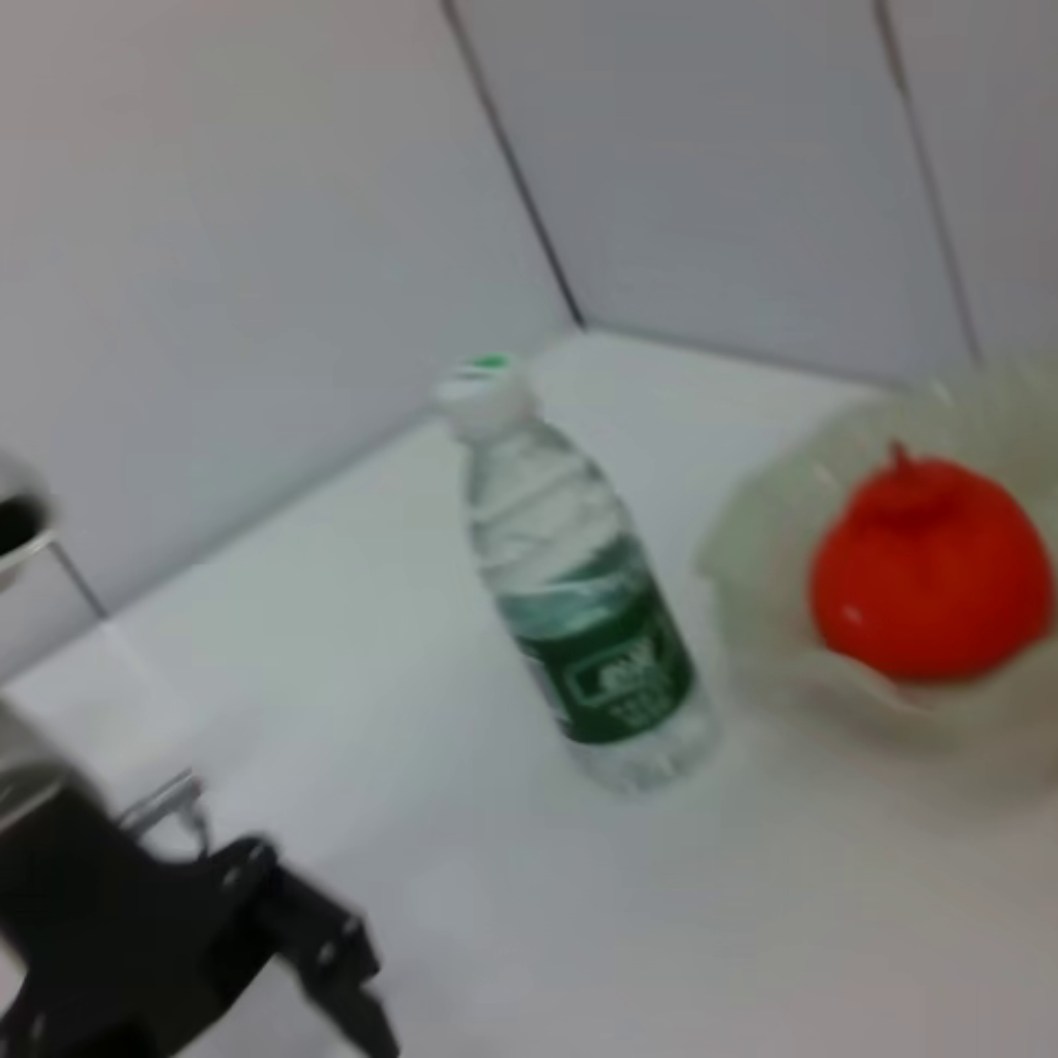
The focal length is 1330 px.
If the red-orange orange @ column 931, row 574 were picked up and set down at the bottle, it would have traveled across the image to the left.
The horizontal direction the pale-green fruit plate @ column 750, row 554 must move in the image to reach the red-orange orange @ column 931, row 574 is right.
